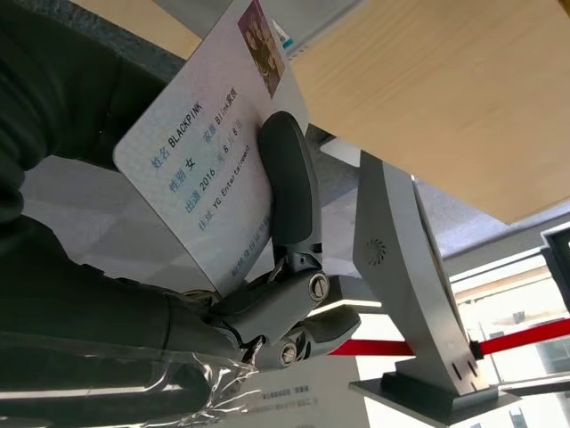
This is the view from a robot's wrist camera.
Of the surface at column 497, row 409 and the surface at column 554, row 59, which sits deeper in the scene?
The surface at column 497, row 409.
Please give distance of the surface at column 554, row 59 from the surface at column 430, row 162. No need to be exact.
12 cm.
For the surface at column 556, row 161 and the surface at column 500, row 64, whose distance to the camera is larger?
The surface at column 556, row 161.
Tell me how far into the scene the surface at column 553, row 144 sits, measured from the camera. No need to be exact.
37 cm.
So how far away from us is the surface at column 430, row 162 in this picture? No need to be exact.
35 cm.
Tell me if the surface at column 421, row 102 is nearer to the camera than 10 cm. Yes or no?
No.
